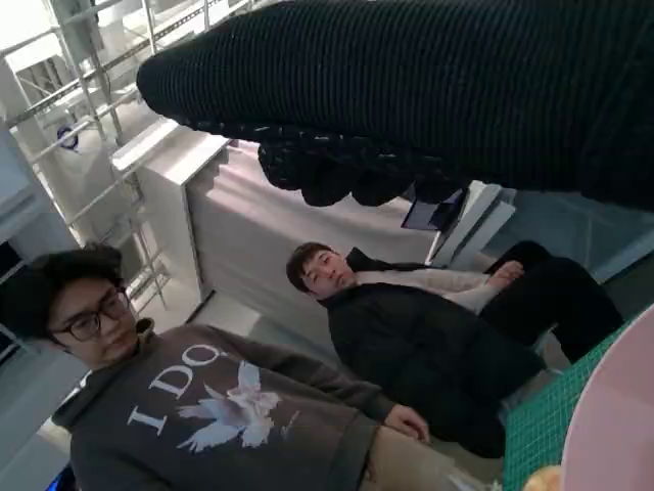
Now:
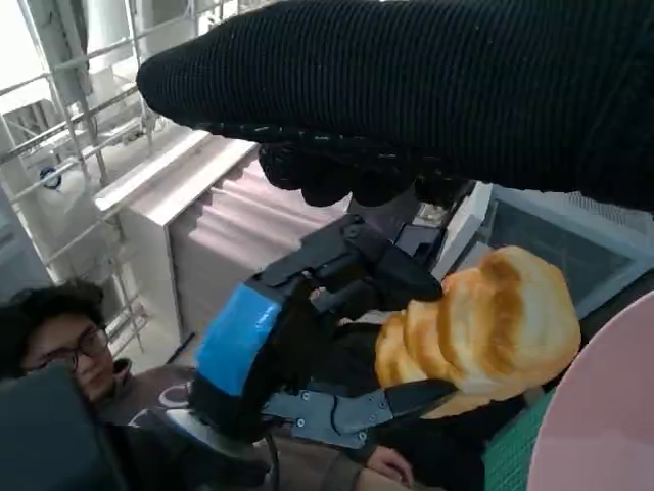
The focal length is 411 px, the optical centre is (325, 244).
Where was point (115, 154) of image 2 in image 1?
[131, 112]
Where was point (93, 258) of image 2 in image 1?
[113, 217]
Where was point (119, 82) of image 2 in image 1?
[129, 36]
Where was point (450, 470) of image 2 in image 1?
[465, 427]
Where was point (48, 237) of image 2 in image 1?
[69, 197]
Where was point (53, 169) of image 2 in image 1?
[69, 128]
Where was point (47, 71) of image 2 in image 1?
[56, 25]
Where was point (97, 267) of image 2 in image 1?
[118, 226]
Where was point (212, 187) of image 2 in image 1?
[227, 146]
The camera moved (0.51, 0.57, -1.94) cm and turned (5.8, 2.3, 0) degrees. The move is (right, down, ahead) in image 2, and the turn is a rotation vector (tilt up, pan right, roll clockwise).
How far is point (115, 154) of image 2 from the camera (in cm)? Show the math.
Same point in image 1: (131, 112)
Lens distortion: small
Corrected for the turn = (131, 112) rotated by (-5.8, -2.3, 0) degrees = (116, 154)
Shift in x = 116 - 115 = 1 px, too small to triangulate
Estimated depth: about 322.1 cm
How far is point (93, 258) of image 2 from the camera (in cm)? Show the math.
Same point in image 1: (113, 217)
Lens distortion: small
Corrected for the turn = (113, 217) rotated by (-5.8, -2.3, 0) degrees = (92, 259)
Shift in x = 92 - 93 = -1 px, too small to triangulate
Estimated depth: about 350.1 cm
